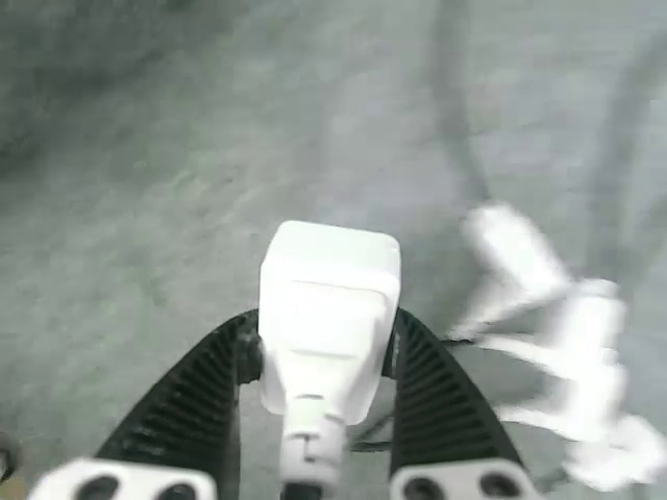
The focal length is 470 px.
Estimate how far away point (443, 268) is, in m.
0.253
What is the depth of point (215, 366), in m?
0.104
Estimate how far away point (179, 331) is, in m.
0.242
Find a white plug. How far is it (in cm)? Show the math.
Position in the image: (526, 275)
Edges: (467, 217), (513, 314)
Apparent size = sqrt((513 - 467)**2 + (314 - 217)**2) = 107 px
Actual size ~ 5.6 cm
Depth = focal length * actual size / apparent size = 470 * 5.6 / 107 = 24.6 cm
